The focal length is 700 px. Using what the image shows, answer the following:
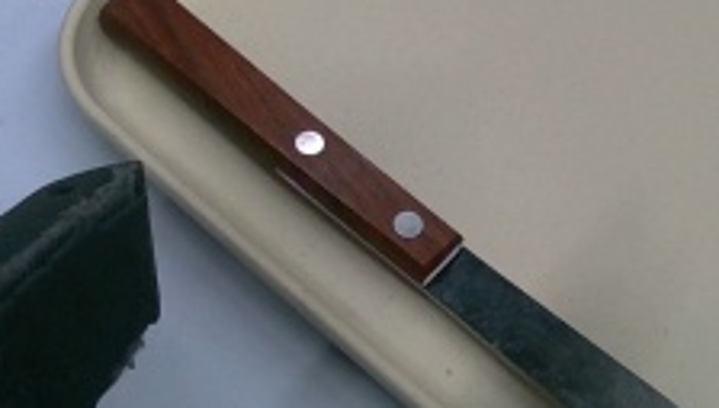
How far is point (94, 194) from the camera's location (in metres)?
0.080

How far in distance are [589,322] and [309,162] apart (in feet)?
0.218

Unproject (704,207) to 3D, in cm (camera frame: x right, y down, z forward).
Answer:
(8.3, 0.1, 15.9)

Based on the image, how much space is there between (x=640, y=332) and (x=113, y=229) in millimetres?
108

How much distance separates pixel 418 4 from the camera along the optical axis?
187mm

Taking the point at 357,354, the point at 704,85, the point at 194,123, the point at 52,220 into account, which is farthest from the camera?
the point at 704,85

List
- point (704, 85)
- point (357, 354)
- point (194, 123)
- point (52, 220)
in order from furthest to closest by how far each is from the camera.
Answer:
point (704, 85) > point (194, 123) > point (357, 354) > point (52, 220)

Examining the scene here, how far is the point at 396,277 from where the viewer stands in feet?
0.474

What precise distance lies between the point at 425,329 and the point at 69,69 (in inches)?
3.62

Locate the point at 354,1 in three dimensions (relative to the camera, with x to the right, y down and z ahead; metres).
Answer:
(-0.001, -0.055, 0.186)

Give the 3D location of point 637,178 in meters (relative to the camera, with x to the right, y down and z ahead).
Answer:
(0.067, -0.006, 0.162)

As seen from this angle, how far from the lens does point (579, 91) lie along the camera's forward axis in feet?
0.575

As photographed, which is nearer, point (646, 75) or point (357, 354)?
point (357, 354)

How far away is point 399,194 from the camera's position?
0.470 ft

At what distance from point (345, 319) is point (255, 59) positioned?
71 mm

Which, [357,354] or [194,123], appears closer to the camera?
[357,354]

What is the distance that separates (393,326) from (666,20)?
125 mm

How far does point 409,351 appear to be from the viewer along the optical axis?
5.38 inches

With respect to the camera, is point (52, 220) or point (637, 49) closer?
point (52, 220)

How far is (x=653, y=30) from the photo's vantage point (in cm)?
19.0

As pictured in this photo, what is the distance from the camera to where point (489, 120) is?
16.8 cm

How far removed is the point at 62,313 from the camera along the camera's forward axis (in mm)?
72
